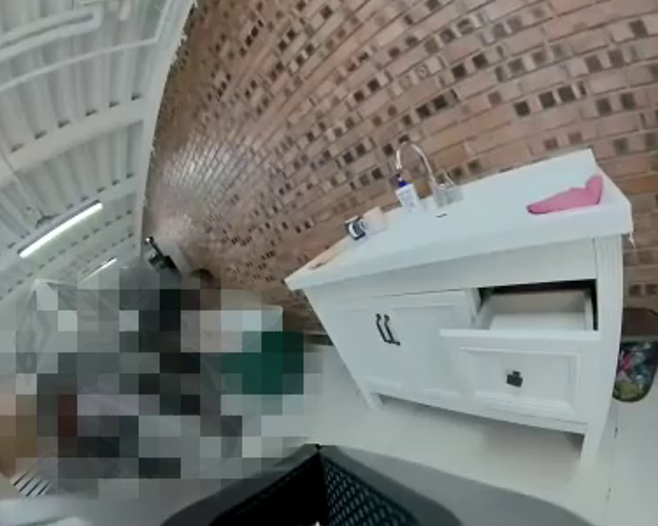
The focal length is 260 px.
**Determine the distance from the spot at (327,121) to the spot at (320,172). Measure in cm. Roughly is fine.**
About 30 centimetres apart.

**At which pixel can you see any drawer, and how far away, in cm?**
(516,377), 63 centimetres

